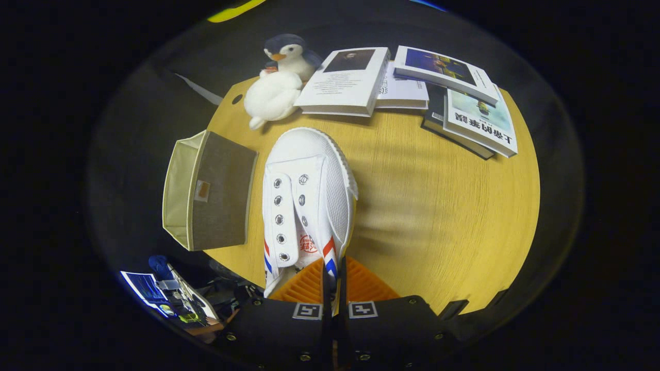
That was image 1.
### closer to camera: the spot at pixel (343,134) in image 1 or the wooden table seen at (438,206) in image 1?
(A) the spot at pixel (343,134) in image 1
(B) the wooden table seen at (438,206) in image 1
(B) the wooden table seen at (438,206) in image 1

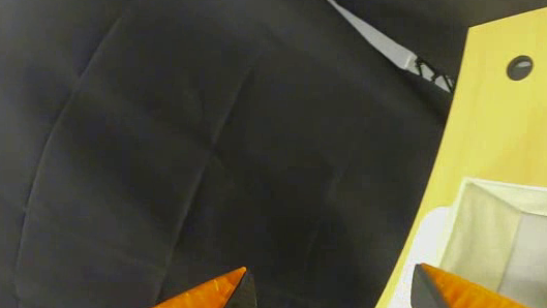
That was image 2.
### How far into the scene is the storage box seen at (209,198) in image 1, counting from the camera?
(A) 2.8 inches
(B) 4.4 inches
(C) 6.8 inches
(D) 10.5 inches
(D) 10.5 inches

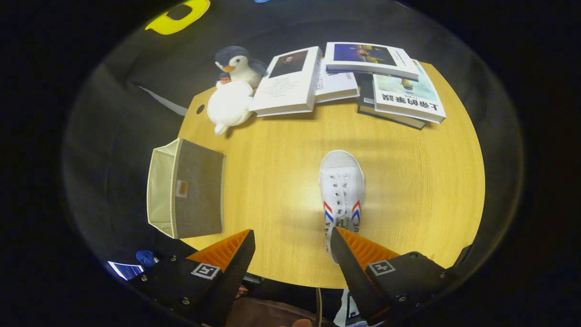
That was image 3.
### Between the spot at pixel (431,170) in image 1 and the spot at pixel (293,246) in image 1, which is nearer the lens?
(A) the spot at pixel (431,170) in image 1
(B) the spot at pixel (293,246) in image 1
(B) the spot at pixel (293,246) in image 1

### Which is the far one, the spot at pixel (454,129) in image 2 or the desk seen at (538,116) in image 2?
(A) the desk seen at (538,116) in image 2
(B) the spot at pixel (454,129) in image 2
(B) the spot at pixel (454,129) in image 2

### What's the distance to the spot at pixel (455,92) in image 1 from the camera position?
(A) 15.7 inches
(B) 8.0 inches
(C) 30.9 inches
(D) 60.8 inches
(B) 8.0 inches

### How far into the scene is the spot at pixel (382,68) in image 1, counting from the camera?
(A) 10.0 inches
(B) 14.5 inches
(A) 10.0 inches

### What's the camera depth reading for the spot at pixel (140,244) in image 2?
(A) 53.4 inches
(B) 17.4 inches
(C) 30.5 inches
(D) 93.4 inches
(C) 30.5 inches

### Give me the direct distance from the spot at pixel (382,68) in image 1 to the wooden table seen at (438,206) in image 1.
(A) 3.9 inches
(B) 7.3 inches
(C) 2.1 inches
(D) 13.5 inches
(D) 13.5 inches

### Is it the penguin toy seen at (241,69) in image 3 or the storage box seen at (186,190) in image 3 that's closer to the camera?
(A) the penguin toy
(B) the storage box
(B) the storage box

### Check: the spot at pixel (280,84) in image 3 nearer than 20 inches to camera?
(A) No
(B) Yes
(B) Yes

